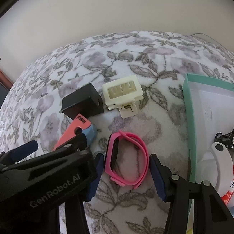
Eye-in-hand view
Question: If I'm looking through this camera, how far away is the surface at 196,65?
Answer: 6.6 inches

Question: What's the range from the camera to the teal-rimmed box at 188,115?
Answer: 4.6 inches

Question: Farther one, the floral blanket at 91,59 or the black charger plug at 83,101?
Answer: The floral blanket

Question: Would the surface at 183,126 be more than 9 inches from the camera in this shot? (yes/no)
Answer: No

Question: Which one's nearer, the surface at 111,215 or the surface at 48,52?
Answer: The surface at 111,215

